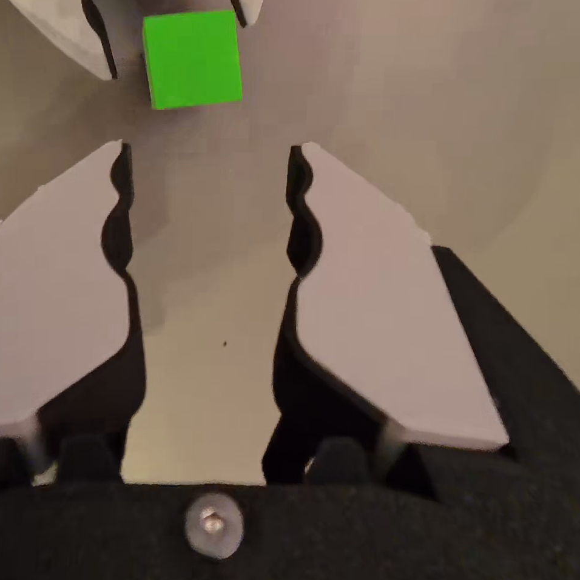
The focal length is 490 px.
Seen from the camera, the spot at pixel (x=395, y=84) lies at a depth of 8.5in.
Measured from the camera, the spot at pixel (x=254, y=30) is 7.5in away.
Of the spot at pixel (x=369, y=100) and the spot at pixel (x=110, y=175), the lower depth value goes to the spot at pixel (x=110, y=175).
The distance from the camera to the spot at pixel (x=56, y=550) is 2.0in.
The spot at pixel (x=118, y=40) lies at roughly 7.0in from the camera.
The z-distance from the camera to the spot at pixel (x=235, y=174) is 8.4in.
